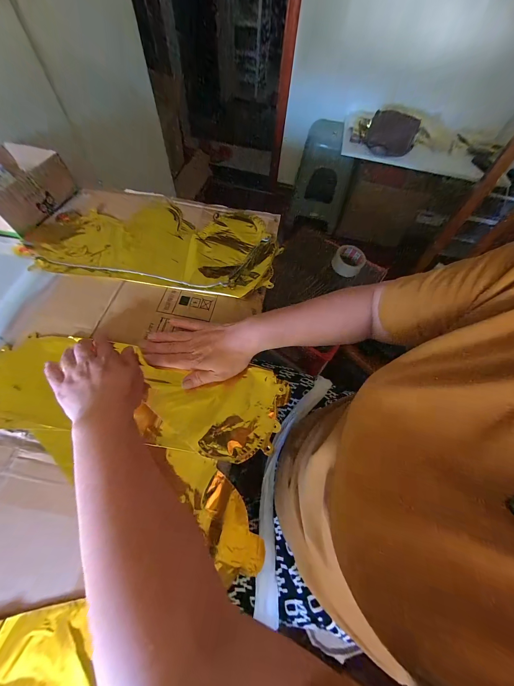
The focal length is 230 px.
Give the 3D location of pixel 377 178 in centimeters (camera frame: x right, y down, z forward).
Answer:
(70.7, -96.0, 135.3)

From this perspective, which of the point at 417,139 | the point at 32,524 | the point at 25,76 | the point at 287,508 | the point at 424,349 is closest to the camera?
the point at 424,349

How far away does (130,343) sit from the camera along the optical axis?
0.346m

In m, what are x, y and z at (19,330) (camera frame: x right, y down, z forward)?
(-0.364, -0.020, 0.355)

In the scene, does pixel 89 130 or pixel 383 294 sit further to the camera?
pixel 89 130

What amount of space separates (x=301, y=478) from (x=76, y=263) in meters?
0.527

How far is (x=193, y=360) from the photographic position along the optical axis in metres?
0.323

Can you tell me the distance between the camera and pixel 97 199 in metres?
0.508

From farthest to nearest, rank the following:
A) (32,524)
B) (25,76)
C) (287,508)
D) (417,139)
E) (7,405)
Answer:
(417,139) > (25,76) > (287,508) > (7,405) > (32,524)

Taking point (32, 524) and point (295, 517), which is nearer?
point (32, 524)

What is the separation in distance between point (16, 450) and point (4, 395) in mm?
80

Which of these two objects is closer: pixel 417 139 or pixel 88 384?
pixel 88 384

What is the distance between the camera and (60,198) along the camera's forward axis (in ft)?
1.585

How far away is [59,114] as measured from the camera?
615 mm

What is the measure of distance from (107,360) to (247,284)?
248 mm

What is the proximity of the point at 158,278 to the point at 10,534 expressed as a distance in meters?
0.366

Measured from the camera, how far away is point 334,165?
1.366 m

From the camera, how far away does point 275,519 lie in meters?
0.401

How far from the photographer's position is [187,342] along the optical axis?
34.0 centimetres

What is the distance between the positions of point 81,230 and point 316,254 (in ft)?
2.326

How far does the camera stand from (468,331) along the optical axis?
0.611ft

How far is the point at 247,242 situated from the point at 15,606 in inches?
22.21

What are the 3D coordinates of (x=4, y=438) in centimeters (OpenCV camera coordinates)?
(-30.8, 11.6, 28.2)
